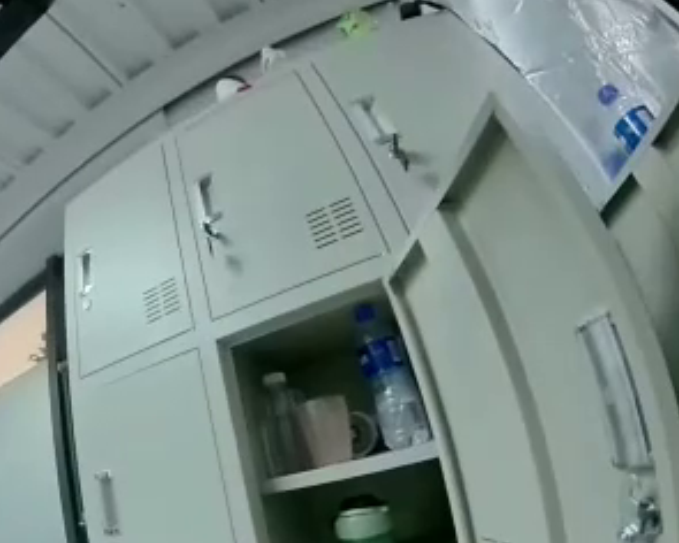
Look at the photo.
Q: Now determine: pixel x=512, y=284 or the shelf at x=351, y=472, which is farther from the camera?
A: the shelf at x=351, y=472
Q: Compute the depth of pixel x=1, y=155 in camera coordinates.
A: roughly 128.7cm
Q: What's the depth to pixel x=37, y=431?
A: roughly 122.2cm
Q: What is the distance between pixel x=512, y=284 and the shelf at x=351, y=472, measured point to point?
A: roughly 30.2cm
